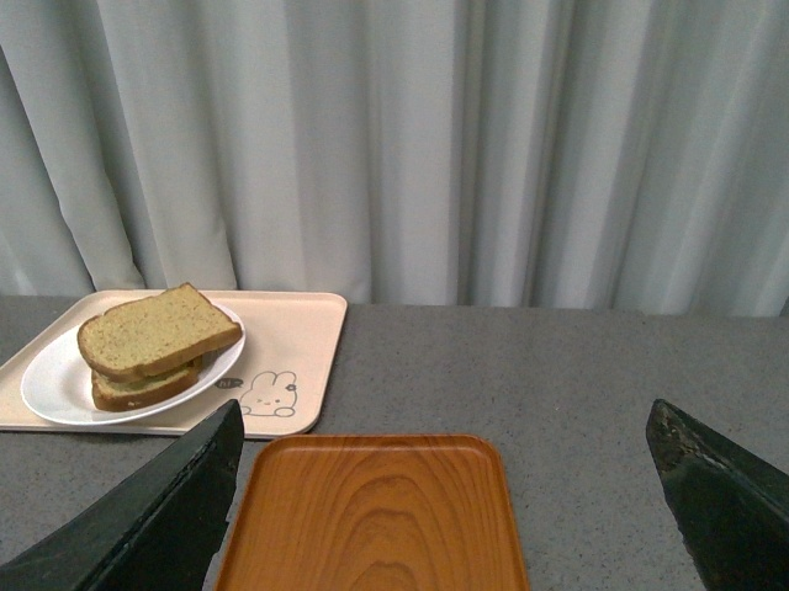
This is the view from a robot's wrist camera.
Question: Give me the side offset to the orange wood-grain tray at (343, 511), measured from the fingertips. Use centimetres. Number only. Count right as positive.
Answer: -5.0

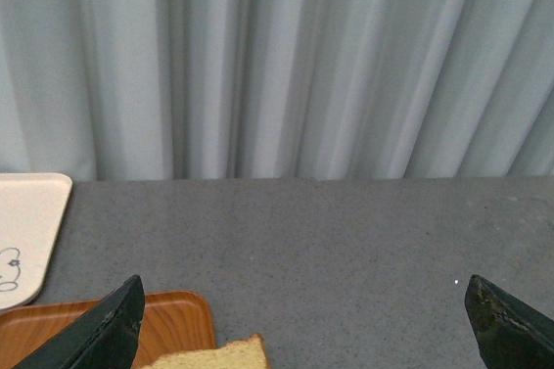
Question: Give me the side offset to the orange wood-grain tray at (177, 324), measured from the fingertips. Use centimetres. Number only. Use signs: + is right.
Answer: -10.1

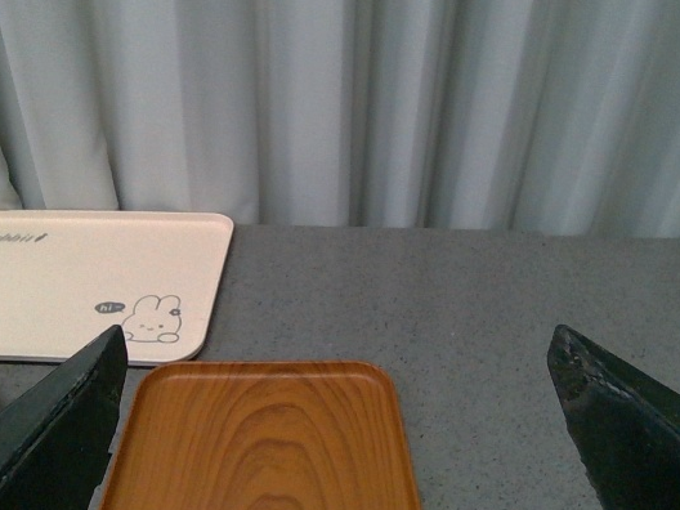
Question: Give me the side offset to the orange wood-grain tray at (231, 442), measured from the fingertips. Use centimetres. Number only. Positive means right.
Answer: -5.0

